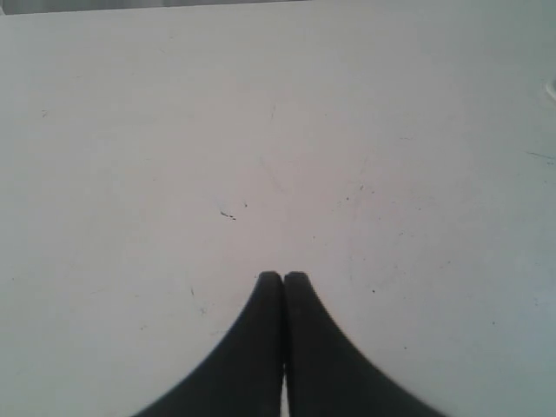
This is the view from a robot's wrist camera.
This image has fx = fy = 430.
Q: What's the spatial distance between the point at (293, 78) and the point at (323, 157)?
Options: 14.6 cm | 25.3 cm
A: 14.6 cm
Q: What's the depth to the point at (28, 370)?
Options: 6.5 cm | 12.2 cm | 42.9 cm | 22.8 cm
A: 22.8 cm
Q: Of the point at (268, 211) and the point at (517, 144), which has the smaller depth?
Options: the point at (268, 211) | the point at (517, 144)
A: the point at (268, 211)
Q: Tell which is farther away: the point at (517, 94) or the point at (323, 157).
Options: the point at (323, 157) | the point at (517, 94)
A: the point at (517, 94)
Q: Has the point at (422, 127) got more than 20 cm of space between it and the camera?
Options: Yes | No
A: Yes
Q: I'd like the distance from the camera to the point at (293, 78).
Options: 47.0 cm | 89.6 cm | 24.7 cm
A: 47.0 cm
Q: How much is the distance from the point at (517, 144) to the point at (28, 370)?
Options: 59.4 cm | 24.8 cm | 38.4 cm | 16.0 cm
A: 38.4 cm
